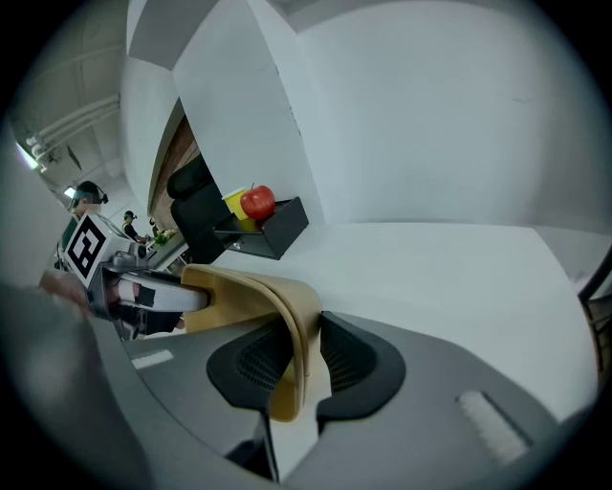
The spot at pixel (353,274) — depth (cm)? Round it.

22 centimeters

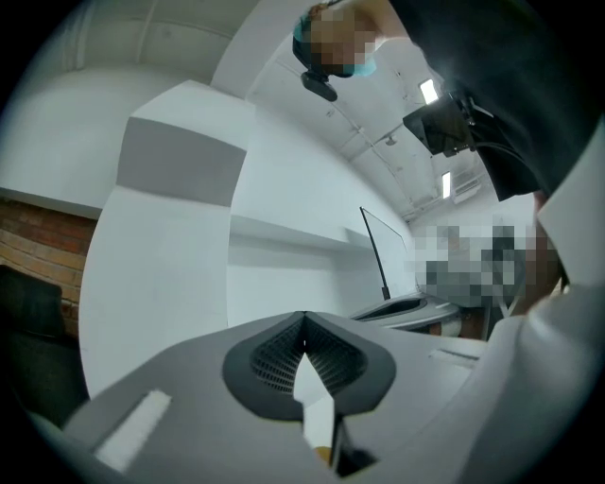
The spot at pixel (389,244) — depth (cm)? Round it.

112 centimeters

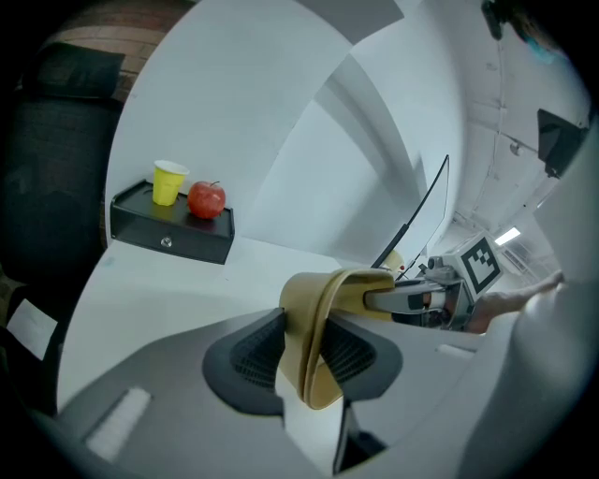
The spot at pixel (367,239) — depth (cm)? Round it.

119 centimeters

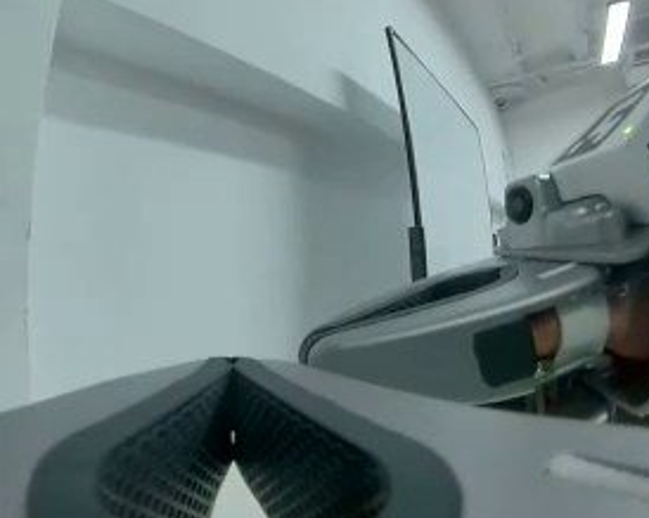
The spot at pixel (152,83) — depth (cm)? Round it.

61 centimeters

